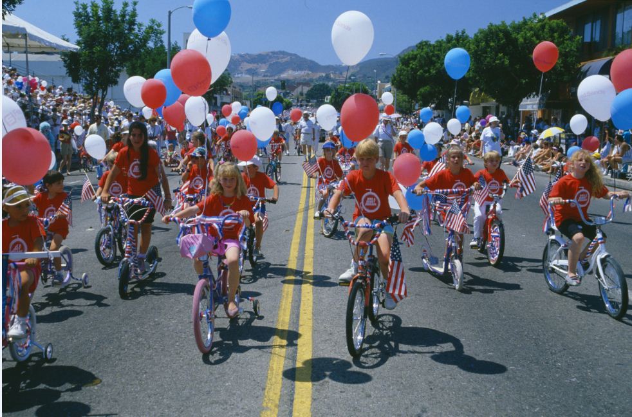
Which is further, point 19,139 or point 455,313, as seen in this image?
point 455,313

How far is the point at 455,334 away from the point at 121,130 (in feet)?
32.0

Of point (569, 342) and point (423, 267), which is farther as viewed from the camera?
point (423, 267)

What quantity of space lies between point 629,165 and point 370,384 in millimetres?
18876

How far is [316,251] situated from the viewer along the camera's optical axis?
32.2 ft

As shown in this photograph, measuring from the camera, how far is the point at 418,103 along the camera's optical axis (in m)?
72.2

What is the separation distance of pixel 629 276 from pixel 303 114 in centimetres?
1690

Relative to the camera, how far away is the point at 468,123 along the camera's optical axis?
38.0m

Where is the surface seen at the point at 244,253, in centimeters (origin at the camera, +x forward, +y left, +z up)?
(816, 96, -61)

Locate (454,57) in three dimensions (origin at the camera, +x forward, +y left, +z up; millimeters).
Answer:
(13078, -2988, 3267)

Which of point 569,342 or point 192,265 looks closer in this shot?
point 569,342

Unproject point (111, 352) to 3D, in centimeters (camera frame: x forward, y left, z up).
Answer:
(544, 184, -130)

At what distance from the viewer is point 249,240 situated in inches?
344

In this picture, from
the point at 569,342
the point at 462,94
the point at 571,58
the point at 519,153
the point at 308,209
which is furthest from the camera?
the point at 462,94

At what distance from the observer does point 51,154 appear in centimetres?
539

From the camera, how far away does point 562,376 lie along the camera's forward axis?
16.2 feet

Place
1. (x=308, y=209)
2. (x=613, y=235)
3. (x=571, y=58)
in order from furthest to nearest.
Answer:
(x=571, y=58) > (x=308, y=209) > (x=613, y=235)

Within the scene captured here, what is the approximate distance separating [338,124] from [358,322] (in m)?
19.3

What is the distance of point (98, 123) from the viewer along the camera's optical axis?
20141 millimetres

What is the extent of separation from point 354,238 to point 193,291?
2719 mm

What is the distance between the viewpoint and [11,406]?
4410mm

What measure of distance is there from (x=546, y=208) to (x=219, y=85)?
231 feet

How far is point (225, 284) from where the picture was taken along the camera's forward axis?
594 centimetres
